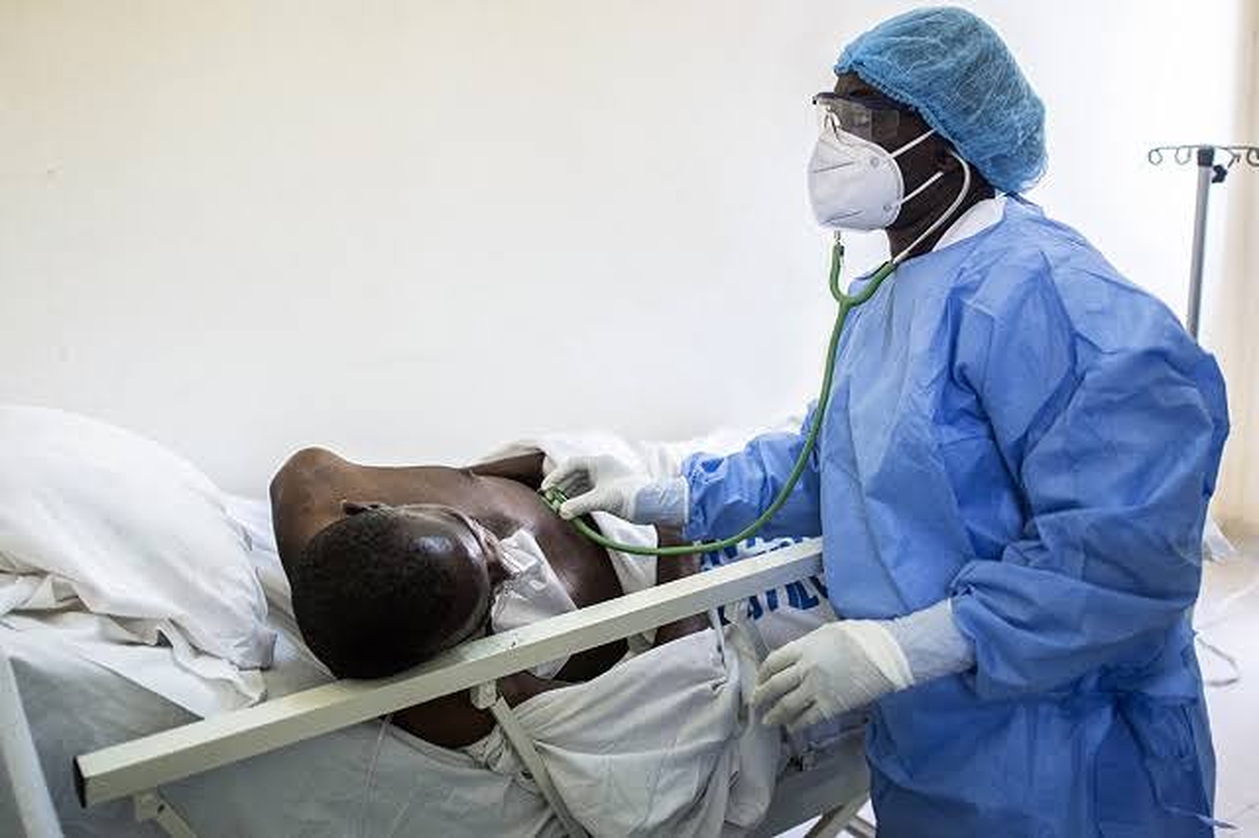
Question: Tell me the distance between the camera and the white n95 mask @ (858, 181). In feet, please.
Answer: Looks like 4.6 feet.

